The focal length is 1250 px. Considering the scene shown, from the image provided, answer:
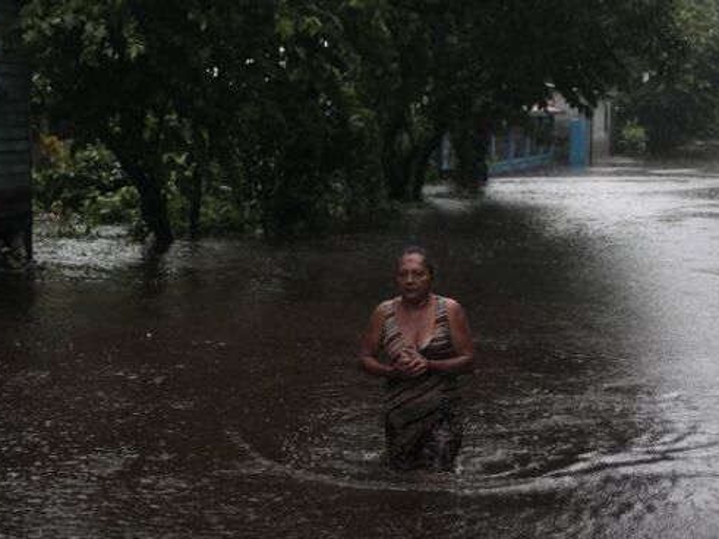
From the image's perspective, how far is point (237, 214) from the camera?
20615 mm

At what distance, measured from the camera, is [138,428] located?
25.0 ft

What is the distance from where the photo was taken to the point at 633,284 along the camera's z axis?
1446 centimetres

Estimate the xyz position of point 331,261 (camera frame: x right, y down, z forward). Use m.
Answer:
(-0.37, -0.11, 16.64)

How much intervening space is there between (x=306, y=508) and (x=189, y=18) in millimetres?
8596

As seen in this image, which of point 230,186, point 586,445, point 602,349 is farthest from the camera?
point 230,186

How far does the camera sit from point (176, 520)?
584 centimetres

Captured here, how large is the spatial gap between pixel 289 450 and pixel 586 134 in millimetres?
43762

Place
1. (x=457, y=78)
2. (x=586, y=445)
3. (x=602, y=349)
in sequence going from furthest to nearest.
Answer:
1. (x=457, y=78)
2. (x=602, y=349)
3. (x=586, y=445)

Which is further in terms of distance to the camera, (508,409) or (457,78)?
(457,78)

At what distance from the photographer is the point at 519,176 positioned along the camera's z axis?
130 feet

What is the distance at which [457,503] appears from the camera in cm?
613

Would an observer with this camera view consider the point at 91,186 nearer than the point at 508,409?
No

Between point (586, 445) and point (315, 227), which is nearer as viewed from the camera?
point (586, 445)

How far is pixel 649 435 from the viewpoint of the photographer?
7541mm

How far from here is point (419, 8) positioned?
67.0 feet

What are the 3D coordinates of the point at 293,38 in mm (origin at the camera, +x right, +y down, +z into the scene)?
(-794, -2778, 15044)

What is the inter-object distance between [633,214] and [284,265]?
10.4 metres

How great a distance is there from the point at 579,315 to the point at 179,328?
153 inches

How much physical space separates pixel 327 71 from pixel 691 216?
35.2 feet

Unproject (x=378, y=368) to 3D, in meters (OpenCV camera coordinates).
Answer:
(0.09, 0.48, 6.08)

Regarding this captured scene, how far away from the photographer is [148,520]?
583cm

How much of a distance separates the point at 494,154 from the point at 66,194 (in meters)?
20.5
